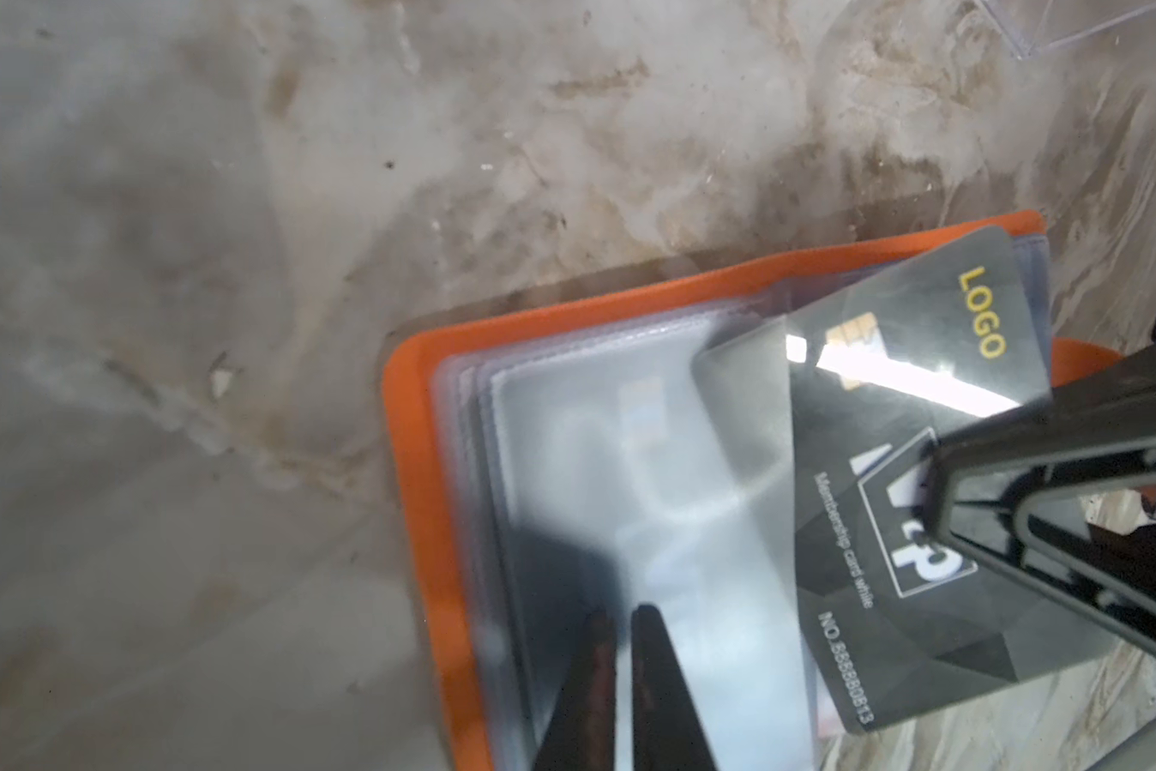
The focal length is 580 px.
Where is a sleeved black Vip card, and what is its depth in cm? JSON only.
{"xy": [916, 357], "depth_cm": 10.3}
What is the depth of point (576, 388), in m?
0.092
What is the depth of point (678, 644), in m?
0.102
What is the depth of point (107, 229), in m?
0.070
